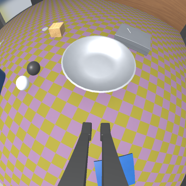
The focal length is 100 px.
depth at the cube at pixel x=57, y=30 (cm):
21.8
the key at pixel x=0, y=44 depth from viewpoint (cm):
25.5
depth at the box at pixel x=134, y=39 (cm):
21.2
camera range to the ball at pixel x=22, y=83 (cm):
15.7
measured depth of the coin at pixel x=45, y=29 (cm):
26.5
